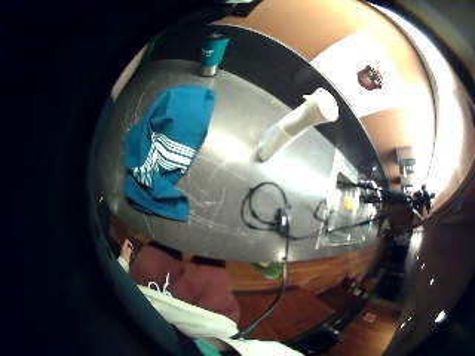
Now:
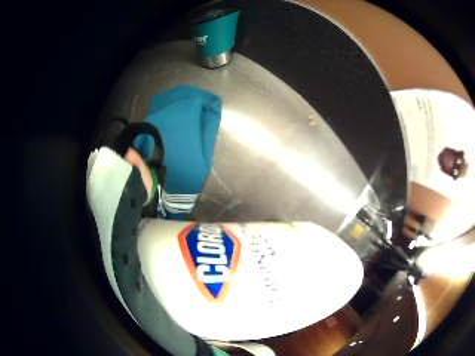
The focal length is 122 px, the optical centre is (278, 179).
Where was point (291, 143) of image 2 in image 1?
[263, 116]
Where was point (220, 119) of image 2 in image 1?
[214, 102]
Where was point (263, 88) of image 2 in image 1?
[239, 87]
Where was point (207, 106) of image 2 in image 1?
[205, 94]
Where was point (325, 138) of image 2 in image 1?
[286, 114]
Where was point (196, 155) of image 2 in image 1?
[199, 117]
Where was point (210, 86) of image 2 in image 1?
[205, 86]
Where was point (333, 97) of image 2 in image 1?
[282, 83]
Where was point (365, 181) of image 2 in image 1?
[332, 147]
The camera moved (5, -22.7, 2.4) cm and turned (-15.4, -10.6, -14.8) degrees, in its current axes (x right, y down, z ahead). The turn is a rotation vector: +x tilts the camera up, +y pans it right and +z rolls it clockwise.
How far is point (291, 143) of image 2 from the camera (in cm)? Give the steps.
In image 1: (263, 116)
Lens distortion: too large to triangulate
Estimated depth ≈ 29.4 cm
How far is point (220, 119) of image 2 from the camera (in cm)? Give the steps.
In image 1: (214, 102)
Lens distortion: too large to triangulate
Estimated depth ≈ 22.4 cm
